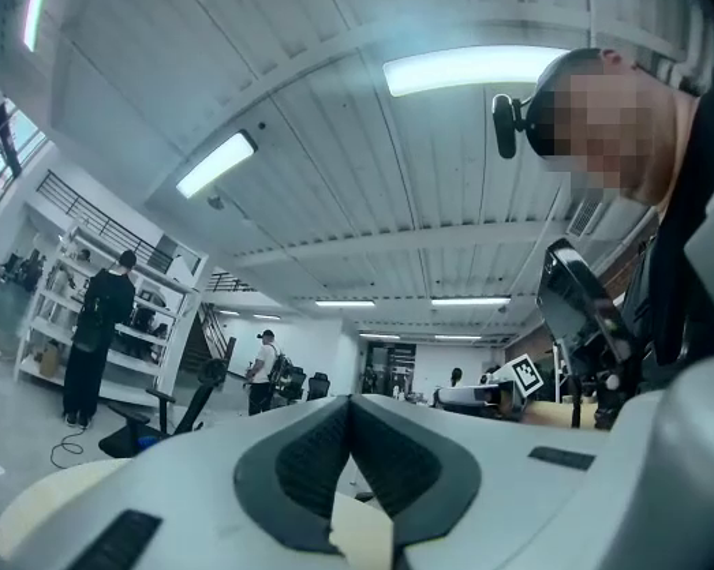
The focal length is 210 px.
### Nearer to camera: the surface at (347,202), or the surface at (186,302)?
the surface at (347,202)

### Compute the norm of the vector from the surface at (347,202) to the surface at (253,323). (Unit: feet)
17.4 feet

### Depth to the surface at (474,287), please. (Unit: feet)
11.0 feet

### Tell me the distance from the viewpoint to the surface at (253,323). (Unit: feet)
19.3 feet

